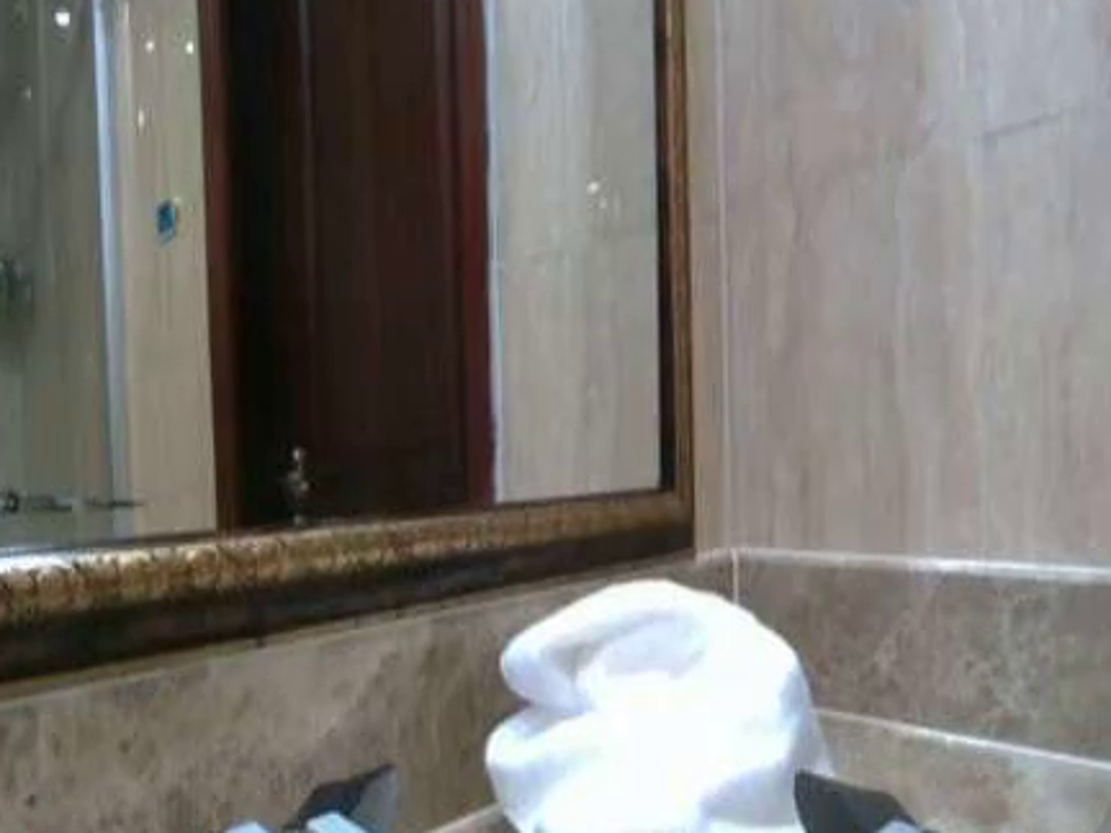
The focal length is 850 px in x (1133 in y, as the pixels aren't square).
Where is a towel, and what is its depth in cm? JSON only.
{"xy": [662, 739], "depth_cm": 52.0}
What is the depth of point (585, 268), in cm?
101.6
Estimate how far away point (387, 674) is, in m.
0.559
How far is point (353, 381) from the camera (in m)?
1.447
